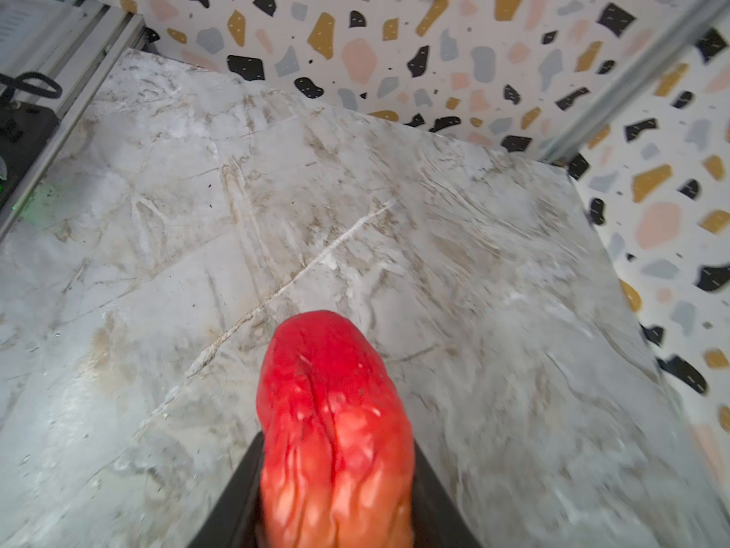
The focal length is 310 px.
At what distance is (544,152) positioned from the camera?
2.075 ft

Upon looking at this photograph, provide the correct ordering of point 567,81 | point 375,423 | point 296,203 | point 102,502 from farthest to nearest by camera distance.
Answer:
point 567,81 → point 296,203 → point 102,502 → point 375,423

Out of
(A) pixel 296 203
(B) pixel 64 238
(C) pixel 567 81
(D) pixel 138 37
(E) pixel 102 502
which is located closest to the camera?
(E) pixel 102 502

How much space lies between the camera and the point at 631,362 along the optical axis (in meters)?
0.416

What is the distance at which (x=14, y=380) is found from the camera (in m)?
0.189

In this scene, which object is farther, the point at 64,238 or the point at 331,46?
the point at 331,46

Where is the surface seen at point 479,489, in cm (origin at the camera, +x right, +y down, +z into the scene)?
(9.6, 17.1, 27.7)

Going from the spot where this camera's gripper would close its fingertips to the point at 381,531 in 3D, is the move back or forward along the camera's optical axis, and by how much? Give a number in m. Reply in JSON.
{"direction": "back", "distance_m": 0.030}

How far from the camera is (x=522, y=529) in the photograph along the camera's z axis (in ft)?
0.906

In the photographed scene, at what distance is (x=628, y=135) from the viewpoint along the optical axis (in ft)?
1.739

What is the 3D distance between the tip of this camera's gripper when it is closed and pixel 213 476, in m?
0.173

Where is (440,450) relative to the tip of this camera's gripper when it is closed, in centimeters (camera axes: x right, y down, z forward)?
(7.6, 9.5, 18.5)

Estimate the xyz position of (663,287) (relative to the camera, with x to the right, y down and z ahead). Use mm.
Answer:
(404, 17, 467)

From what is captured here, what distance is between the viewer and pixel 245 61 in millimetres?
456

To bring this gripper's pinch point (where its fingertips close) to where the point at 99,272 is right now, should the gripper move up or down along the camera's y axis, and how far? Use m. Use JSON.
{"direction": "up", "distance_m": 0.050}

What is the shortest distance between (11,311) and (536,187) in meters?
0.649

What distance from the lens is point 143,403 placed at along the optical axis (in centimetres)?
21.2

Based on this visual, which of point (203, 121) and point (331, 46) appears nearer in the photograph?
point (203, 121)

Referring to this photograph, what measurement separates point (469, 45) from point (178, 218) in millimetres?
469

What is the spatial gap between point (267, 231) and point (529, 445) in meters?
0.322

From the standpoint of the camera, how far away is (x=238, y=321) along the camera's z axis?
0.861 feet

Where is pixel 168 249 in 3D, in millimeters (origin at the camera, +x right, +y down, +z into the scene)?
(-183, -21, 268)

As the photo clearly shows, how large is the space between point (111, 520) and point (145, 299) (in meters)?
0.142

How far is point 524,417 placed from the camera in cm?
32.6

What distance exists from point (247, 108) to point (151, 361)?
0.311 meters

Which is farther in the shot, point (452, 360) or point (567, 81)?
point (567, 81)

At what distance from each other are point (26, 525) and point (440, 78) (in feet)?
2.101
